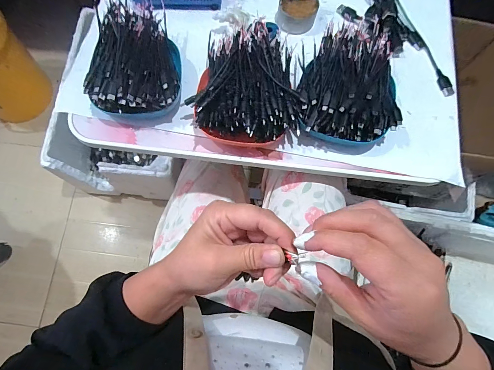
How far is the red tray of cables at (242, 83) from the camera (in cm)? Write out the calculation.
Endpoints: (255, 20), (255, 145)
Physical span ≈ 18.1 cm
Span in the image = 145 − 20 = 125 px
Focal length ≈ 280 px
Distance = focal length × physical span ÷ span in the image = 280 × 18.1 ÷ 125 = 40.5 cm
